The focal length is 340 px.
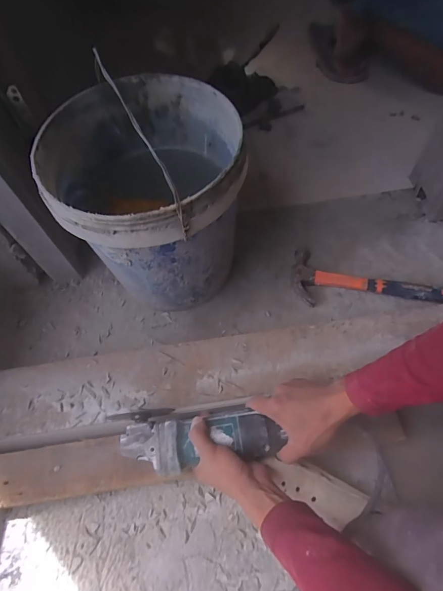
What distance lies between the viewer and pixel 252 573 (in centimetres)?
48.1

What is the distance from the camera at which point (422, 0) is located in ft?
3.04

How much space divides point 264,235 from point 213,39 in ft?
2.88

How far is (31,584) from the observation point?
483mm

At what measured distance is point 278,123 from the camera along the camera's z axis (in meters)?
1.01

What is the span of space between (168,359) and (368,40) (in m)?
1.10

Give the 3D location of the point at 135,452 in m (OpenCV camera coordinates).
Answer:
(-0.115, 0.211, 0.456)

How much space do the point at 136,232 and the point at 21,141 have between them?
1.100 feet

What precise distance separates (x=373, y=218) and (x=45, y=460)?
2.714ft

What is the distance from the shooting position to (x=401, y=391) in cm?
38.6

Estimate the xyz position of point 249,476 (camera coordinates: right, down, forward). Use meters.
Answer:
(0.035, 0.224, 0.418)

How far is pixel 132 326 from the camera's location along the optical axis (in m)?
0.70

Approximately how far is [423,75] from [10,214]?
3.909 ft

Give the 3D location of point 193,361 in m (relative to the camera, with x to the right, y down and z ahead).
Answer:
(-0.050, 0.116, 0.595)

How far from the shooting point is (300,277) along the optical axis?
70.6cm

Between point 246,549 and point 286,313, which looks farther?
point 286,313

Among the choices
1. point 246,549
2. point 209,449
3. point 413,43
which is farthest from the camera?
point 413,43

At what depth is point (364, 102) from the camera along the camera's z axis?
1047 mm

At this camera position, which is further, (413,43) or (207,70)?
(207,70)

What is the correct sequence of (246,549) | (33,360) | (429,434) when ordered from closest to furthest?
(246,549), (429,434), (33,360)

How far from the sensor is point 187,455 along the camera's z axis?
1.484ft

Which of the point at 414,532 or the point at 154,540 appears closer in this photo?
the point at 414,532

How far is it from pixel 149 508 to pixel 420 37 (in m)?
1.35
